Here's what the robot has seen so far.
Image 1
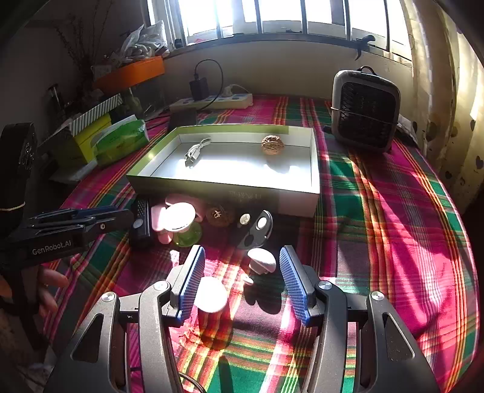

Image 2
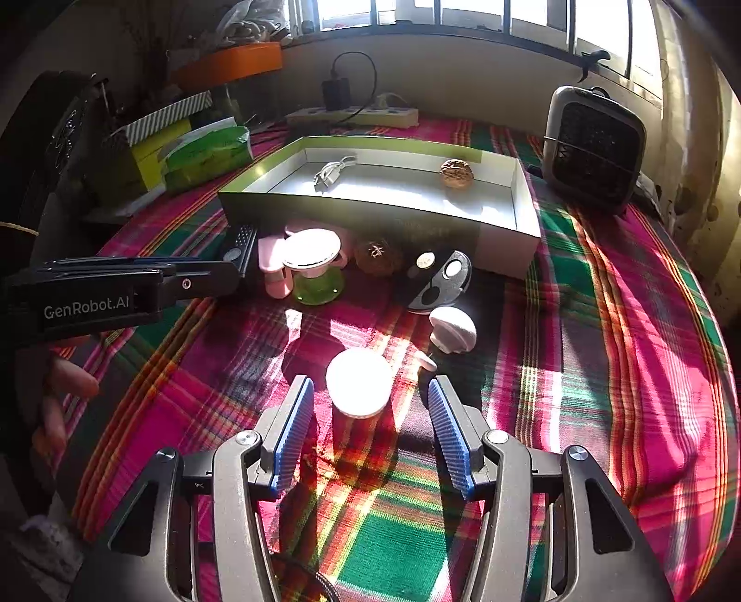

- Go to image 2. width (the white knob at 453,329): 2.1 cm.
